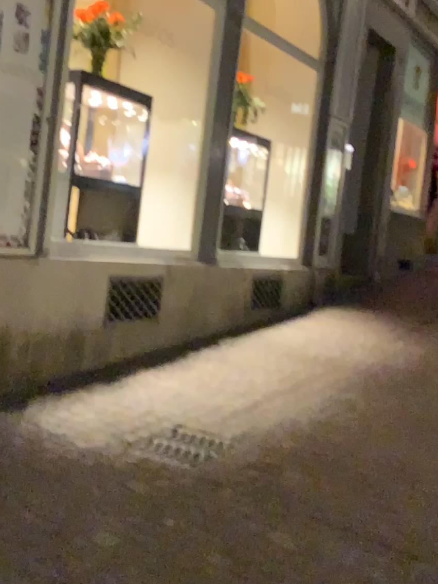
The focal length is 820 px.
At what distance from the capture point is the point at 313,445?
406cm

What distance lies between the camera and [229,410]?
453 centimetres

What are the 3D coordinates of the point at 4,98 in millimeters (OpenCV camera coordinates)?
(-1181, -1068, 4394)

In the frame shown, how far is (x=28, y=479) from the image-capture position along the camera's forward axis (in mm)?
3170

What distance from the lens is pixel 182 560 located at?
269 centimetres

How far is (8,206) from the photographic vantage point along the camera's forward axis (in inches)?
178

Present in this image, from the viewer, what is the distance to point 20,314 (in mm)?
4660

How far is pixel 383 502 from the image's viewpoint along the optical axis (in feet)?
11.3

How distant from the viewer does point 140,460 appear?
11.8ft

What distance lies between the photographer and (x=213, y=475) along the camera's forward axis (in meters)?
3.50
